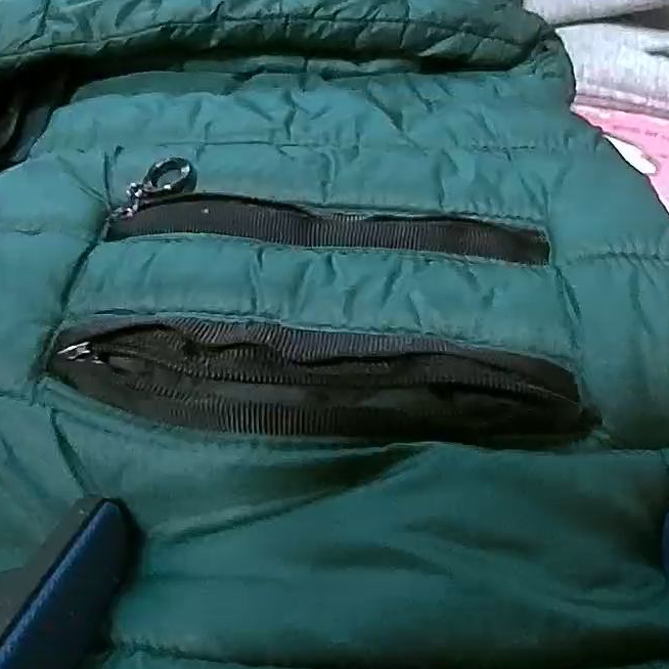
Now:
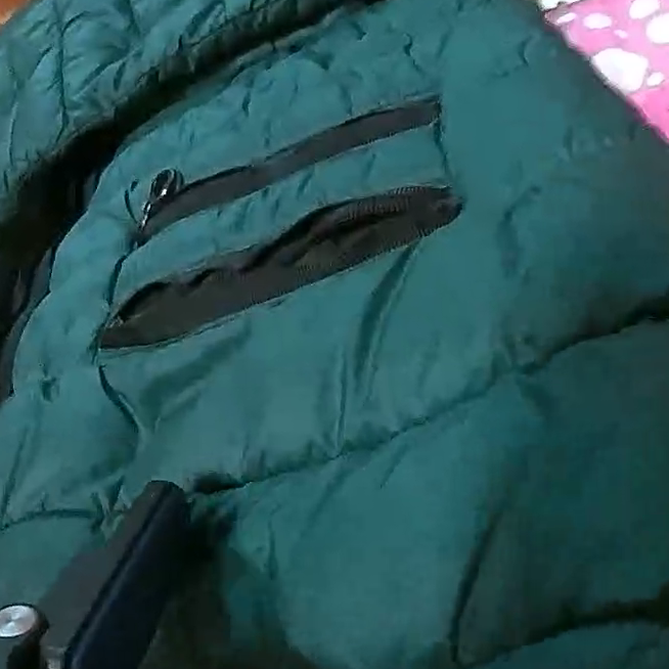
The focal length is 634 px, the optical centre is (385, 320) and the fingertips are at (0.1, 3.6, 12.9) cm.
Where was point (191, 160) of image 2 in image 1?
[209, 160]
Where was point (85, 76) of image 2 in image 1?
out of view
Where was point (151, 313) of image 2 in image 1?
[143, 365]
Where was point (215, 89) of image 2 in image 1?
[225, 79]
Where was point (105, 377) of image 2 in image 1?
[62, 432]
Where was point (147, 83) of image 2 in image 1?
[156, 35]
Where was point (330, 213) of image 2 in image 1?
[446, 359]
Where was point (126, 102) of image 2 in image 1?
[121, 44]
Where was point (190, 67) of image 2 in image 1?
[212, 41]
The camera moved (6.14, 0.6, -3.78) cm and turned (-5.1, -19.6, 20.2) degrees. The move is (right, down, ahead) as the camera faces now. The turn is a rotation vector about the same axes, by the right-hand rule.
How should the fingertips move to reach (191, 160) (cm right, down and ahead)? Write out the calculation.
In image 1: (209, 160)
Lens distortion: significant, but it mostly cancels in the depth
With the camera's turn undone = (209, 160) rotated by (5.1, 19.6, -20.2) degrees = (372, 141)
Shift in x = 372 − 191 = 181 px
Pixels from centre = 372 − 385 = -13 px
Depth = (focal length × move right − pixels from centre × move ahead) ÷ shift = (634 × 6.14 − (-13) × (-3.78)) ÷ 181 = (3892.76 − 49.14) ÷ 181 = 3843.62 ÷ 181 = 21.2 cm
Right of the camera ≈ -6.9 cm
Down from the camera ≈ -5.7 cm
From the fingertips = (right, down, depth) − fingertips = (-6.9, -5.7, 21.2) − (0.1, 3.6, 12.9) = (-7.0, -9.3, 8.3) cm
Would closing now pinch that exact spot? no
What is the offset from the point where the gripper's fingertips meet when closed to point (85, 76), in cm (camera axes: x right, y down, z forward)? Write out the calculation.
In image 1: out of view, so can't triangulate
Depth by eye ≈ 27.5 cm
Right of the camera ≈ -15.1 cm
Down from the camera ≈ -12.3 cm
From the fingertips = (right, down, depth) − fingertips = (-15.1, -12.3, 27.5) − (0.1, 3.6, 12.9) = (-15.2, -15.9, 14.6) cm
Would closing now pinch that exact spot? no
